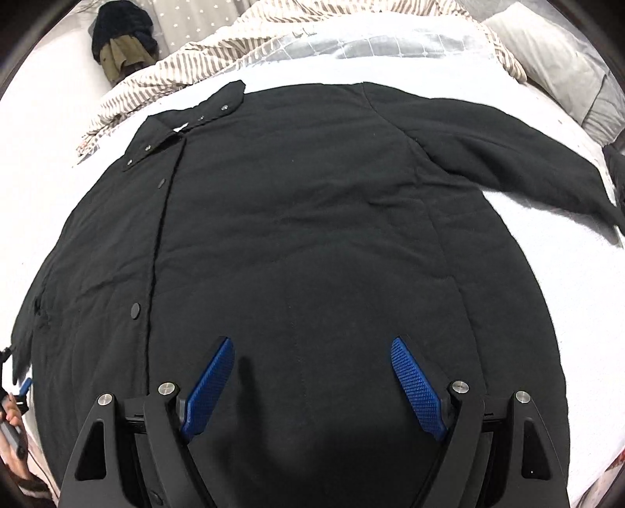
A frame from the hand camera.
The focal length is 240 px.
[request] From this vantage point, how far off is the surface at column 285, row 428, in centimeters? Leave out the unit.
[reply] 11
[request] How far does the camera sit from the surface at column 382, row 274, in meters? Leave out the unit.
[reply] 0.14
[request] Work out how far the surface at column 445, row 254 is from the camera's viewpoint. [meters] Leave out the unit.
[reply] 0.14
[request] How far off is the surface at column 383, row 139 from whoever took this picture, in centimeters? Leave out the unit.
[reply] 21
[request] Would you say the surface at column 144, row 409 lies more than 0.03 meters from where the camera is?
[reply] Yes.
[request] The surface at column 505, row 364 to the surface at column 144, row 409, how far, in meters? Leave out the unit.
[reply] 0.18
